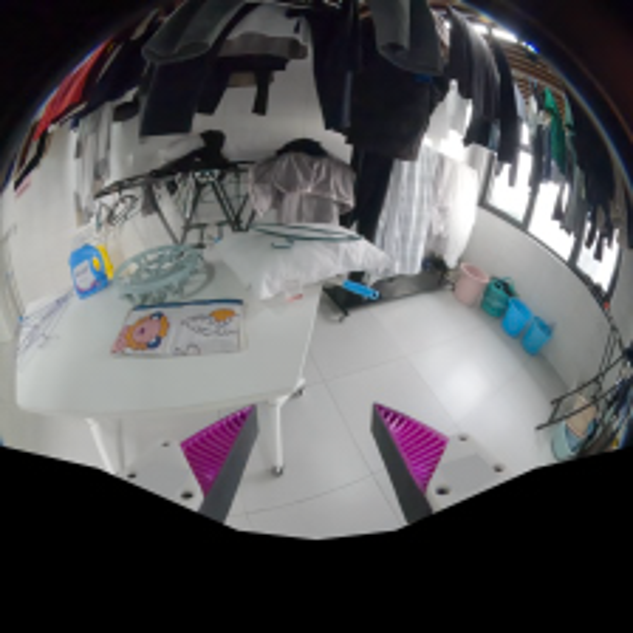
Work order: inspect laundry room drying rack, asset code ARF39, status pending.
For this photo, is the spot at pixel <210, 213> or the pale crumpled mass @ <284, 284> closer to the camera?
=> The pale crumpled mass @ <284, 284>.
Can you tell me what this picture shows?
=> It shows a bright, white-tiled laundry area with many clothes hanging overhead, a white table holding assorted items, and colourful buckets along the wall, seen from above a gripper with magenta pads.
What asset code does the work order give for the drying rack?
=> The asset code given for the drying rack is ARF39.
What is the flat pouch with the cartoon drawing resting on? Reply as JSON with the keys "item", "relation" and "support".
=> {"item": "cartoon pouch", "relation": "on", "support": "white table"}
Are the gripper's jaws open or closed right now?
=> The gripper's jaws are open, with a wide gap between them.
